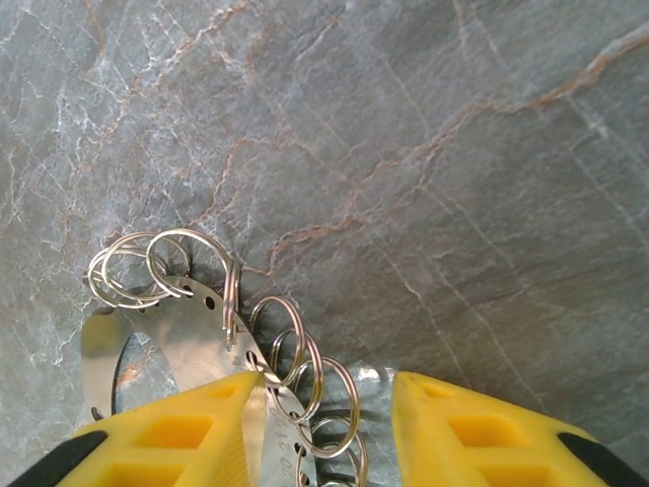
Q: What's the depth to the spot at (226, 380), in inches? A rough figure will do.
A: 3 inches
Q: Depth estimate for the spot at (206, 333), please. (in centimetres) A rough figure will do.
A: 12 centimetres
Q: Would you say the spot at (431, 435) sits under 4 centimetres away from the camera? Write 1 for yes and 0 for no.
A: 0
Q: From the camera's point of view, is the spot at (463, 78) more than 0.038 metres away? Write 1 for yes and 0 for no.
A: 1
